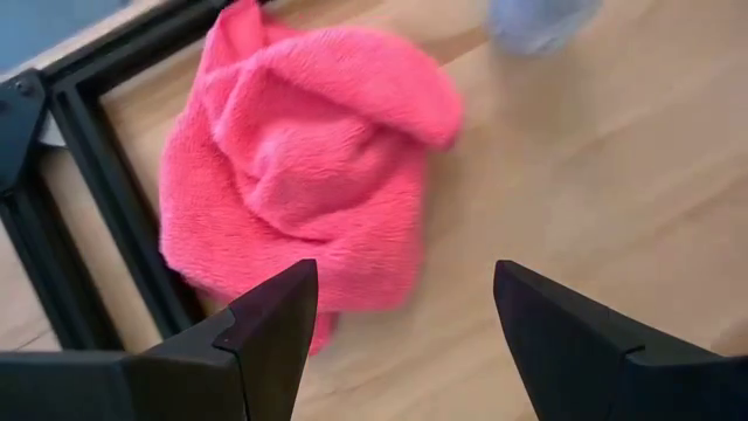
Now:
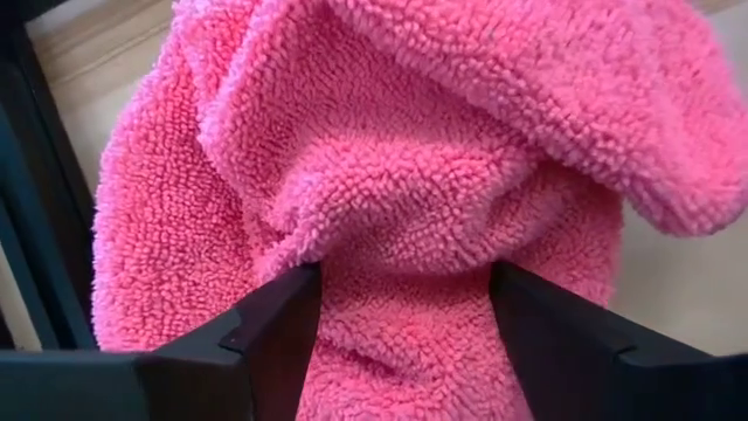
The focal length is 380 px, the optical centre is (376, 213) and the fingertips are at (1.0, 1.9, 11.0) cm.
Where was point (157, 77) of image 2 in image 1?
[187, 114]
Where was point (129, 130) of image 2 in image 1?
[175, 140]
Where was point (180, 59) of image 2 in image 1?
[198, 103]
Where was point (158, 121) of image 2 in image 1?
[189, 135]
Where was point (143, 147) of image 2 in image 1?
[182, 149]
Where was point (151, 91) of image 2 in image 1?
[185, 120]
